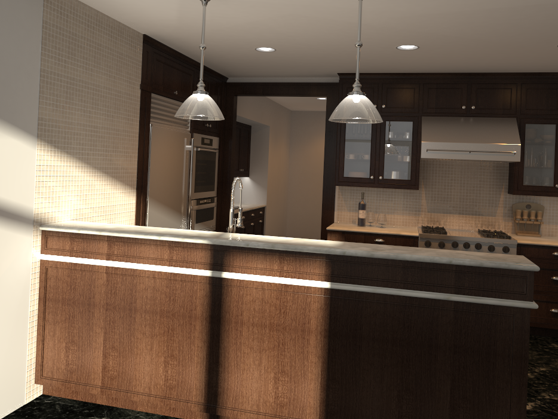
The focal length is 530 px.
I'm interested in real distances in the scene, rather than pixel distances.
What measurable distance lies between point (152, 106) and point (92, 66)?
978 millimetres

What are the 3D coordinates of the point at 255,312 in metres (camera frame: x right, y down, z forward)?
(-0.13, 0.57, 3.02)

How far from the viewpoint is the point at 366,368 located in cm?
290

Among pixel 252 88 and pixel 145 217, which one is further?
pixel 252 88

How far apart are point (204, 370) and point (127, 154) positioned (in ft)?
6.38

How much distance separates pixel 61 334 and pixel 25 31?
1851 mm

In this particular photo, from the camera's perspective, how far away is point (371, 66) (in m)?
5.33

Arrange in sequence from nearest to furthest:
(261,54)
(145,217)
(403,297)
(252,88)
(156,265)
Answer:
(403,297) < (156,265) < (145,217) < (261,54) < (252,88)

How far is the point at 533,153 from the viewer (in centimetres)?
538

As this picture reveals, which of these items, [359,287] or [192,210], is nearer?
[359,287]

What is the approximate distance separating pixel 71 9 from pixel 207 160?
2712 millimetres

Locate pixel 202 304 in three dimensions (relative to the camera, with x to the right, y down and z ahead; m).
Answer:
(-0.44, 0.54, 3.10)

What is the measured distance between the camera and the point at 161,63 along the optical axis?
4699 mm

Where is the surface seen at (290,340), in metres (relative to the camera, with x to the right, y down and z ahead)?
(0.06, 0.72, 2.98)

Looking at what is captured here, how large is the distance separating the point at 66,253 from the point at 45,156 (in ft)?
2.03

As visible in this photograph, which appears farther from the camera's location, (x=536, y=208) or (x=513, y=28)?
(x=536, y=208)

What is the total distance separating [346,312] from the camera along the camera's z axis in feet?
9.52

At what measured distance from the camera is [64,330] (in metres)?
3.33

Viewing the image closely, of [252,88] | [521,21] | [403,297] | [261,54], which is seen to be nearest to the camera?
[403,297]

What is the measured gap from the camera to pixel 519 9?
3.29 meters

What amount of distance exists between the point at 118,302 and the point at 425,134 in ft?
11.6

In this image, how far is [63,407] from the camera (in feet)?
10.8

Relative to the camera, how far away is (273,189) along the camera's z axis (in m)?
8.82
